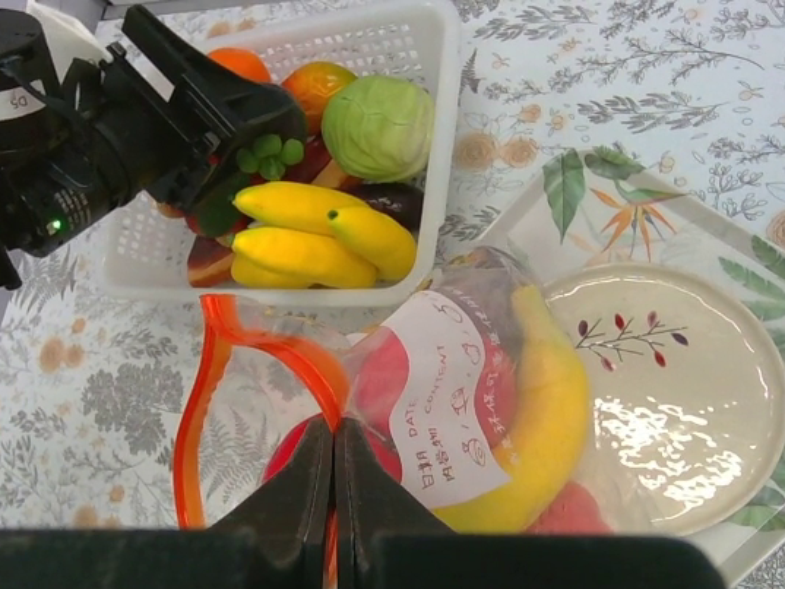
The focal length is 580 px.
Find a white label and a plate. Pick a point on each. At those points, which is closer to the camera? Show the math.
White label: at (449, 464), depth ≈ 18.4 cm
Plate: at (689, 388), depth ≈ 41.3 cm
Compare the depths: 18.4 < 41.3
Closer: white label
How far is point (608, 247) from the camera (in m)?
0.464
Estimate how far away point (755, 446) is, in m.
0.388
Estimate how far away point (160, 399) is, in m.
0.638
